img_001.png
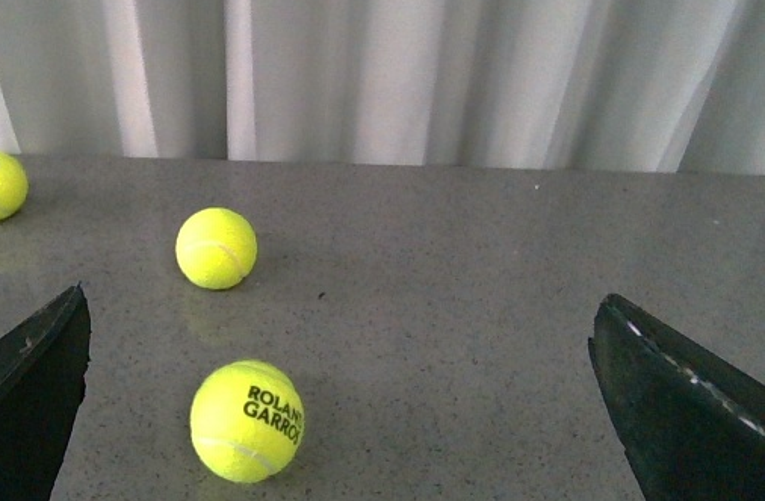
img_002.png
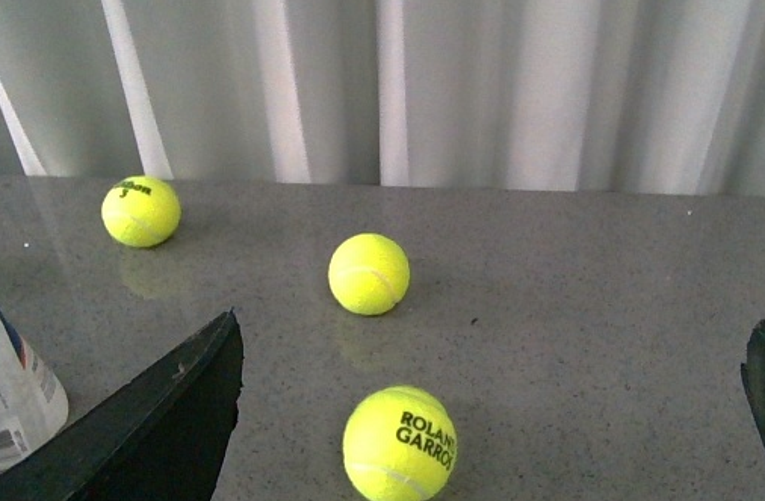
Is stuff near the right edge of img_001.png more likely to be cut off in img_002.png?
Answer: Yes.
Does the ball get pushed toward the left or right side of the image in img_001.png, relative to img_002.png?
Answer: Left.
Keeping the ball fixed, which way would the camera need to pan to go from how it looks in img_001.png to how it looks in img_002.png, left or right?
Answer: Left.
